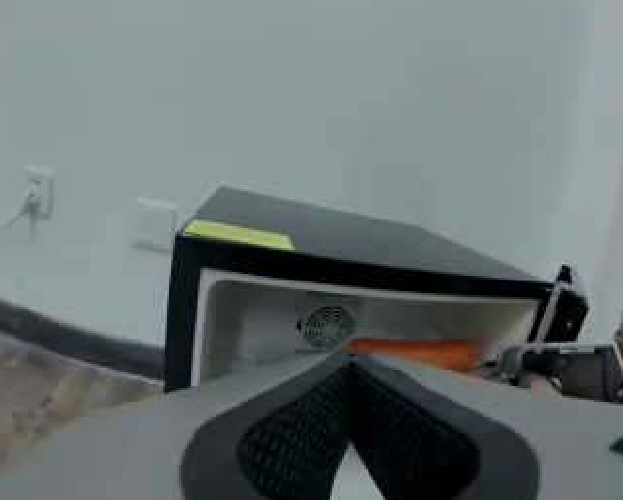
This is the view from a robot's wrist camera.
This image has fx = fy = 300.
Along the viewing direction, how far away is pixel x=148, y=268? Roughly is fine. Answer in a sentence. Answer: The camera's distance to pixel x=148, y=268 comes out to 582 mm.
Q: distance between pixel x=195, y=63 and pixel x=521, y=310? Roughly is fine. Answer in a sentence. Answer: Going straight from pixel x=195, y=63 to pixel x=521, y=310 covers 661 mm.
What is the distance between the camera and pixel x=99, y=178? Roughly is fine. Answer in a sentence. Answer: Along the camera's viewing axis, pixel x=99, y=178 is 520 mm out.
